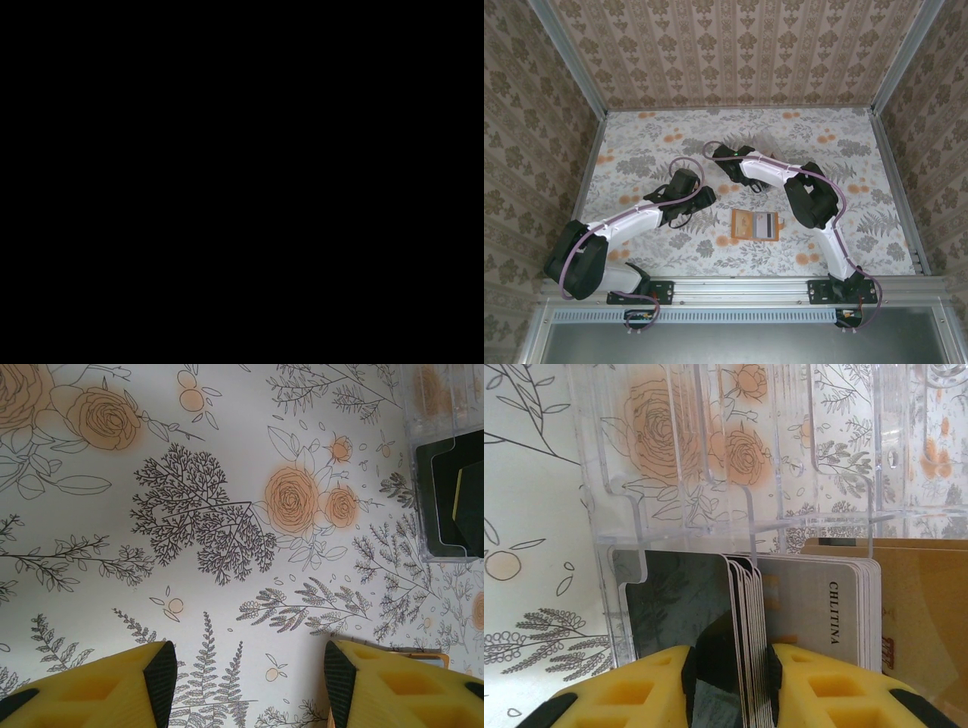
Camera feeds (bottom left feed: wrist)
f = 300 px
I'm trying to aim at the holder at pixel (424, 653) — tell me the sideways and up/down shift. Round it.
right by 15 cm, down by 11 cm

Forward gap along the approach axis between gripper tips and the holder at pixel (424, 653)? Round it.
11 cm

